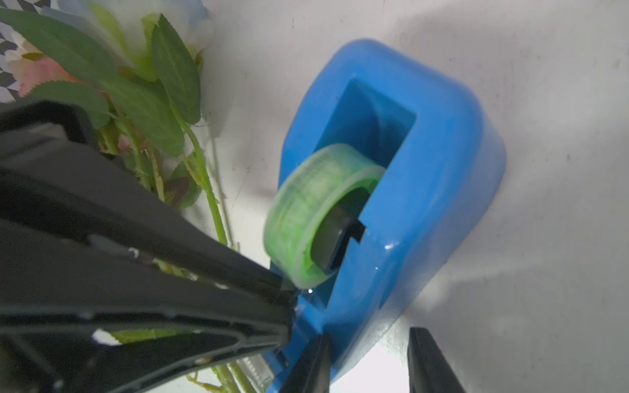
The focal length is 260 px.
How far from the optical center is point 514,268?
84 mm

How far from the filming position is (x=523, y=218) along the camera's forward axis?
3.28 inches

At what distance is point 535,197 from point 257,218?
0.136 meters

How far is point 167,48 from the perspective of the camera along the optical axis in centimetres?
17.1

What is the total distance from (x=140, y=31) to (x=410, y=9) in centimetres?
16.9

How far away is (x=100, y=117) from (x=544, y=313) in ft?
0.855

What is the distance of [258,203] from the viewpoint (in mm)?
161

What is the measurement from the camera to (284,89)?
0.154 metres

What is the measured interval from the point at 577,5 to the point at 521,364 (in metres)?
0.115

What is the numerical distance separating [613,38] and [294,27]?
14.0cm

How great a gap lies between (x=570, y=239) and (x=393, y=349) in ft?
0.250

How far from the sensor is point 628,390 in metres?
0.067

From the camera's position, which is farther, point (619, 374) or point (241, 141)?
point (241, 141)

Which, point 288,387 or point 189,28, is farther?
point 189,28

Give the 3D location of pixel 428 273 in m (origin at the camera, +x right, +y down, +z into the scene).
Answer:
(0.042, 0.027, 0.091)

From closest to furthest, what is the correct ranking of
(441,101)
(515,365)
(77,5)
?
(441,101), (515,365), (77,5)

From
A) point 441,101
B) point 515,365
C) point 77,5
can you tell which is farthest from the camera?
point 77,5

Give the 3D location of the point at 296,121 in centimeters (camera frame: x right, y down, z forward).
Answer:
(-0.6, -2.5, 9.3)

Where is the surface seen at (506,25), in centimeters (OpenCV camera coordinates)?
(7.2, -6.0, 8.8)

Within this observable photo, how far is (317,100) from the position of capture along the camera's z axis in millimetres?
87

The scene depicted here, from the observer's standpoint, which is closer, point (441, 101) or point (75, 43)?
point (441, 101)

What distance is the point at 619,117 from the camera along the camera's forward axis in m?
0.070

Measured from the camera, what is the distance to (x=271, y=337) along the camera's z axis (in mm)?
93
